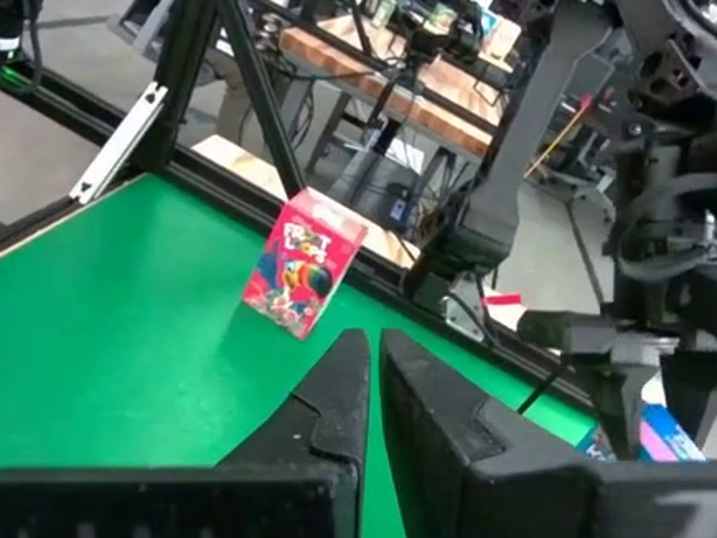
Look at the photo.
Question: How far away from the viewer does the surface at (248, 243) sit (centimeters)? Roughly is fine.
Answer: 60 cm

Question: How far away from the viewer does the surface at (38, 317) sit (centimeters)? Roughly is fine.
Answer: 40 cm

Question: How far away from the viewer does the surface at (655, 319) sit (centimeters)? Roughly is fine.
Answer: 33 cm

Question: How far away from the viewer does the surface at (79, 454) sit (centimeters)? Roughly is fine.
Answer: 33 cm

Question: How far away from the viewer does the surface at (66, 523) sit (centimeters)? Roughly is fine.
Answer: 3 cm

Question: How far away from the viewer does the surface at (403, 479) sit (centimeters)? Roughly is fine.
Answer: 9 cm

